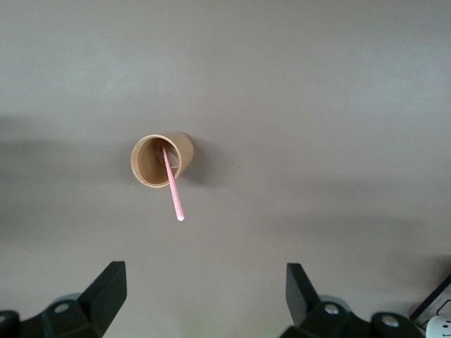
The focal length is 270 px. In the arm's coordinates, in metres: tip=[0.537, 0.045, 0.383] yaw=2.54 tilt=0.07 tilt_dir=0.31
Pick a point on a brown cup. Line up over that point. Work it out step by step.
Brown cup: pixel (158, 159)
Where the gripper would land: (228, 167)
Error right in the image: about -0.133 m
Error up in the image: about 0.020 m
Image right, in the arm's axes = (cos(yaw), sin(yaw)) = (cos(2.54), sin(2.54)) = (-0.824, 0.566)
Image up, in the arm's axes = (-sin(yaw), cos(yaw)) = (-0.566, -0.824)
Move = error right * image right + error up * image up = -0.133 * (-0.824, 0.566) + 0.020 * (-0.566, -0.824) = (0.098, -0.092) m
Target = tip + move = (0.537, 0.045) + (0.098, -0.092) = (0.635, -0.047) m
Distance to move = sqrt(0.098^2 + (-0.092)^2) = 0.134 m
Lined up before moving (within 0.02 m)? 0.134 >= 0.02, so no
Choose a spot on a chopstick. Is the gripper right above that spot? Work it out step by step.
Chopstick: pixel (173, 186)
Where the gripper would land: (228, 167)
Error right in the image: about -0.078 m
Error up in the image: about -0.005 m
Image right, in the arm's axes = (cos(yaw), sin(yaw)) = (cos(2.54), sin(2.54)) = (-0.824, 0.566)
Image up, in the arm's axes = (-sin(yaw), cos(yaw)) = (-0.566, -0.824)
Move = error right * image right + error up * image up = -0.078 * (-0.824, 0.566) + (-0.005) * (-0.566, -0.824) = (0.067, -0.040) m
Target = tip + move = (0.537, 0.045) + (0.067, -0.040) = (0.604, 0.005) m
Distance to move = sqrt(0.067^2 + (-0.040)^2) = 0.078 m
Lined up (within 0.02 m)? 0.078 >= 0.02, so no
